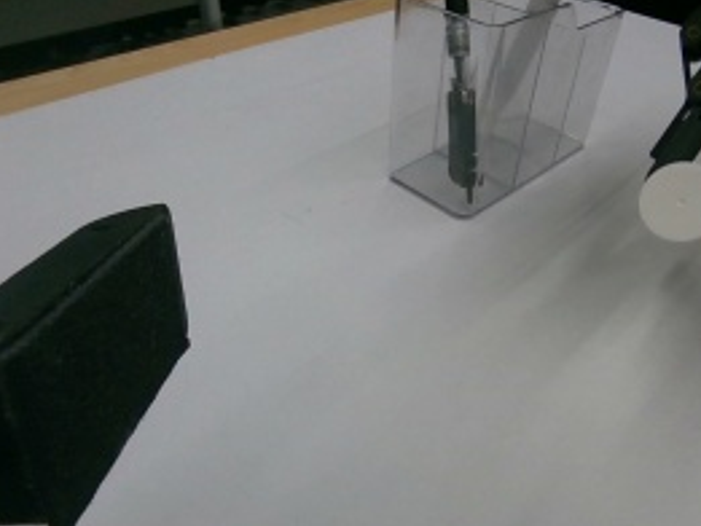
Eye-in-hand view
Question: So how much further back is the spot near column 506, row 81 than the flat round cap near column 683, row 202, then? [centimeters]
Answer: 6.8 cm

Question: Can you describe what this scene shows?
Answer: A clear plastic container with a pen-like object inside stands on a white surface that has a wooden edge. A dark, blocky object fills the lower left, and a white disc next to some black parts is at the right. The background beyond the surface is dark.

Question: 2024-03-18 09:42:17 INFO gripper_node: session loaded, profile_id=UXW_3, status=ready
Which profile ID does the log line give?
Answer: UXW_3

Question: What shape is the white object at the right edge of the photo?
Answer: It is round, like a flat disc.

